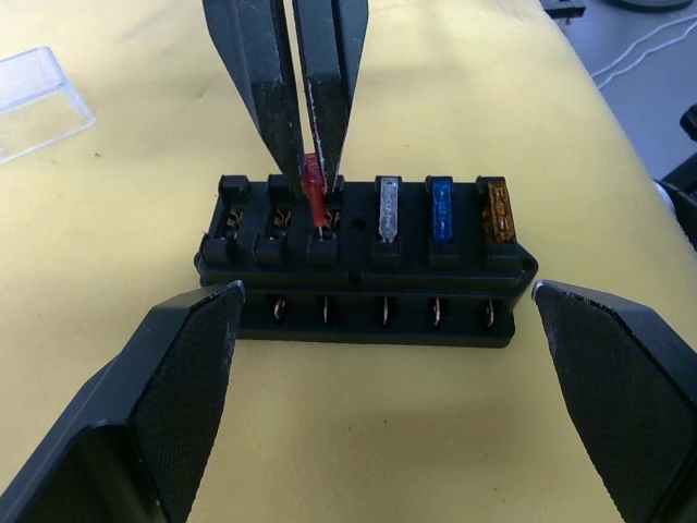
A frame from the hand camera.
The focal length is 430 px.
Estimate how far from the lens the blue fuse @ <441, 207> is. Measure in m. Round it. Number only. 0.12
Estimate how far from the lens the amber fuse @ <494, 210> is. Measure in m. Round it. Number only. 0.12
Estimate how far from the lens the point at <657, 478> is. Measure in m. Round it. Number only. 0.06
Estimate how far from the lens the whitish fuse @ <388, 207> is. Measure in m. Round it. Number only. 0.13
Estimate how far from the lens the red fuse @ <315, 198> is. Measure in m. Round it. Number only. 0.12
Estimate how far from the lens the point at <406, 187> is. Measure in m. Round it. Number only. 0.14
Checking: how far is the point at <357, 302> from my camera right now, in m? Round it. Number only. 0.13
